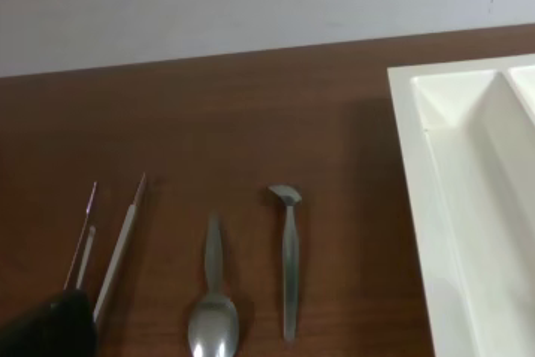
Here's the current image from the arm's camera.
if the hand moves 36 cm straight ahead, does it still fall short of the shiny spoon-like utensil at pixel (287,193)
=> no
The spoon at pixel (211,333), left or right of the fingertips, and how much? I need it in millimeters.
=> 62 mm left
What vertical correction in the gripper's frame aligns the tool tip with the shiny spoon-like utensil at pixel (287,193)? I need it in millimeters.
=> 126 mm down
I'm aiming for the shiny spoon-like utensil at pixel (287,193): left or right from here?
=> left
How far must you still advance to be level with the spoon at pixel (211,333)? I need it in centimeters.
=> 11.7 cm
